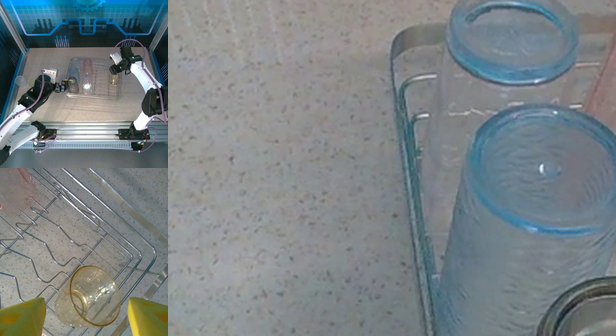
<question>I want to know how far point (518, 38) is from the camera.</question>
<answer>~28.7 centimeters</answer>
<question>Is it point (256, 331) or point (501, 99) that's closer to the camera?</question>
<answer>Point (501, 99)</answer>
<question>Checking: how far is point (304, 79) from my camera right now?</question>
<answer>~51.3 centimeters</answer>
